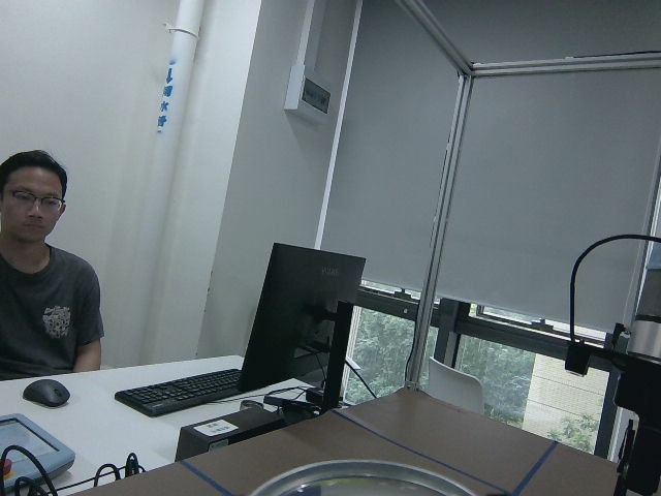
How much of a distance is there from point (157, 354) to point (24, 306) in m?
1.092

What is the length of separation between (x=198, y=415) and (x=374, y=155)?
2.125 meters

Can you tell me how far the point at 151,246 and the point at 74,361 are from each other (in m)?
0.968

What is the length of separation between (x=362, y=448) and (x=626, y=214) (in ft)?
6.426

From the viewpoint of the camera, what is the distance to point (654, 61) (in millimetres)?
1114

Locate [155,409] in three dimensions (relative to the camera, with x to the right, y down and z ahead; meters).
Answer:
(-0.404, 0.369, 1.107)

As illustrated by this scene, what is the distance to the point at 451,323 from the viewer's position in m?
2.659

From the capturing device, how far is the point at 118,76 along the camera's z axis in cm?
232.7

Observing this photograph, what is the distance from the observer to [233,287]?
2.452m

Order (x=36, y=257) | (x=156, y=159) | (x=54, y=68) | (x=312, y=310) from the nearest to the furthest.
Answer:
(x=312, y=310) < (x=36, y=257) < (x=54, y=68) < (x=156, y=159)

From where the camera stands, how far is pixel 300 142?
9.012 ft

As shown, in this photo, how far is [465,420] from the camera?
3.891 feet

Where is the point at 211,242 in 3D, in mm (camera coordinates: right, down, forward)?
(-578, -37, 2323)

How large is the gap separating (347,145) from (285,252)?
7.004ft

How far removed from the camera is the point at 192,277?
2.358 m

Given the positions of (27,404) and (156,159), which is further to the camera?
(156,159)

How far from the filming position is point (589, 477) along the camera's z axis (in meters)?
0.963

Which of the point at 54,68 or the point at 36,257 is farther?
the point at 54,68

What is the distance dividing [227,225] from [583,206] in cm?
173.6

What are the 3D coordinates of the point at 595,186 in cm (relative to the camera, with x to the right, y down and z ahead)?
(127.7, -30.6, 230.8)

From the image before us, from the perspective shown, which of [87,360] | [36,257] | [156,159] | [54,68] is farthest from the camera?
[156,159]

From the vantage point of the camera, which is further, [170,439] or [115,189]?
[115,189]

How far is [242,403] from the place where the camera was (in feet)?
3.991
